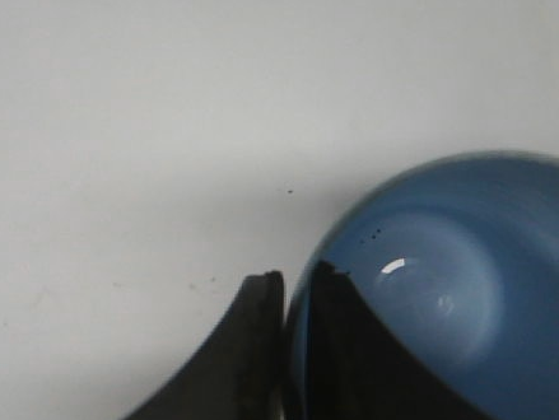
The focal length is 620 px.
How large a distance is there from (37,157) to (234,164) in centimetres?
6.0

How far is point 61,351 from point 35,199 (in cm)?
4.6

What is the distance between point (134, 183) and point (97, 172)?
1.2 centimetres

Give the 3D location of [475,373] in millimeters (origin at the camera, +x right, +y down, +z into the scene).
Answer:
(56, 47, 182)

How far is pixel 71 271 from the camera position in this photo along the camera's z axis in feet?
0.629

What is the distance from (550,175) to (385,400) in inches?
4.92

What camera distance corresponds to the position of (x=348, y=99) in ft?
0.631

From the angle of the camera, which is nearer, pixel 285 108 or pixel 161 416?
pixel 161 416

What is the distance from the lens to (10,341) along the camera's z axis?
192 millimetres

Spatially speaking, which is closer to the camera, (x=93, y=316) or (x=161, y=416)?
(x=161, y=416)

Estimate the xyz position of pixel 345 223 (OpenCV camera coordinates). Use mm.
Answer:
(20, 4, 188)

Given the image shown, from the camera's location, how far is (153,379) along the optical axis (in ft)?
0.628

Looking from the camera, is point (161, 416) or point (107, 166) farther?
point (107, 166)

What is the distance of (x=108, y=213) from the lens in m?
0.192

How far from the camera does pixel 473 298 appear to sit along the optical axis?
0.605 ft

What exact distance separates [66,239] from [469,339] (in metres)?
0.123

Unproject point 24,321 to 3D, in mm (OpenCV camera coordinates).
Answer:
(-76, 33, 192)

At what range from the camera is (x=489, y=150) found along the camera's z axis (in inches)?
7.54

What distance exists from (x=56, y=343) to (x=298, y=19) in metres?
0.123

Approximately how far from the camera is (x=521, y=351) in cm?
17.4

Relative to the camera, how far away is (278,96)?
193 millimetres
